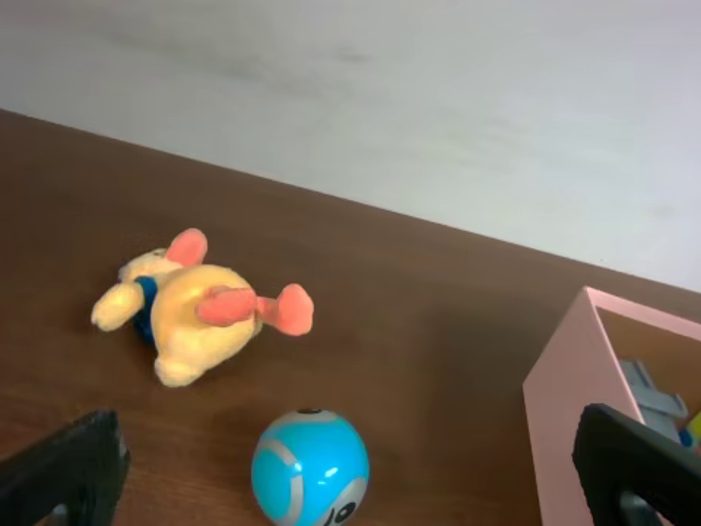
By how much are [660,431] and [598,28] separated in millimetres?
431

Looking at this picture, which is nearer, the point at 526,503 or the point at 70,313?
the point at 526,503

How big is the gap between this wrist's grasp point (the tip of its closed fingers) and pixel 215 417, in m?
0.218

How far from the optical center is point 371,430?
1.014ft

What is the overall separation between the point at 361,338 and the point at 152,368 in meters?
0.159

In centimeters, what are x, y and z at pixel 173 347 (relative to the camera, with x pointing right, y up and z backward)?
(-10.5, -5.0, -28.0)

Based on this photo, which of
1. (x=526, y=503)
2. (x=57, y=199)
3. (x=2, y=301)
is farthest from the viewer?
(x=57, y=199)

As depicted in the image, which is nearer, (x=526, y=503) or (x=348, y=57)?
(x=526, y=503)

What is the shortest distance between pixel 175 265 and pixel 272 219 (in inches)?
7.92

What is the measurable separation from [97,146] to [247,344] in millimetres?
364

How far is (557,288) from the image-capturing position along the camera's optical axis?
0.552 meters

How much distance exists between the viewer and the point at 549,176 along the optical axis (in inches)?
23.22

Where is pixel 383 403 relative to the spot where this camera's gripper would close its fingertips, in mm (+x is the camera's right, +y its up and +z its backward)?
(23, -65, -237)

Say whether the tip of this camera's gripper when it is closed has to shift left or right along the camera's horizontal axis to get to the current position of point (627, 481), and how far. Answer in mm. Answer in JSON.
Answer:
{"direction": "right", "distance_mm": 46}

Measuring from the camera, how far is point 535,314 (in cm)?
48.9

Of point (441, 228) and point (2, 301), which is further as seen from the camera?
point (441, 228)

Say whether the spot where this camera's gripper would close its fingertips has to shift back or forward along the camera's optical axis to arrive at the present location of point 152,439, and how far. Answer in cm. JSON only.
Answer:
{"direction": "forward", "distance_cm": 17.0}

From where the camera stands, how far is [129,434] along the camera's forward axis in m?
0.263

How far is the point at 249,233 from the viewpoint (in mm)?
482

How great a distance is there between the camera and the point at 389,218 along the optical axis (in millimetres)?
601

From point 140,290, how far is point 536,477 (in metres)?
0.283

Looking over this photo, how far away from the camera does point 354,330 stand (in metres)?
0.392

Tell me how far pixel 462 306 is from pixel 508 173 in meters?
0.217

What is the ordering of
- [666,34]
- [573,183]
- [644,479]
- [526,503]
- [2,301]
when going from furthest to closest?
[573,183] → [666,34] → [2,301] → [526,503] → [644,479]

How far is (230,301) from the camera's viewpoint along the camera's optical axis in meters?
0.255

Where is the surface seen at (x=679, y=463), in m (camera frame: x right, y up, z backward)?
(0.048, -0.029, -0.067)

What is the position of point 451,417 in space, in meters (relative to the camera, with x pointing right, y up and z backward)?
(0.073, -0.110, -0.337)
